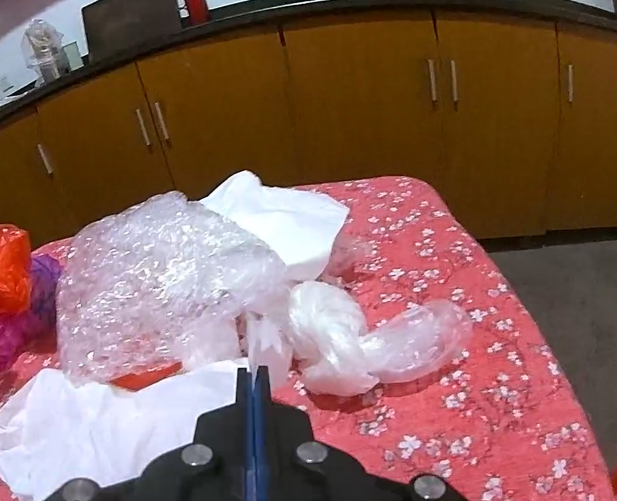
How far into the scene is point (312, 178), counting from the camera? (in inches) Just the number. 40.0
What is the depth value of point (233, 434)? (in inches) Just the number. 3.3
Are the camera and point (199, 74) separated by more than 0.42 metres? Yes
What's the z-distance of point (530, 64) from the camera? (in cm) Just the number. 80.7
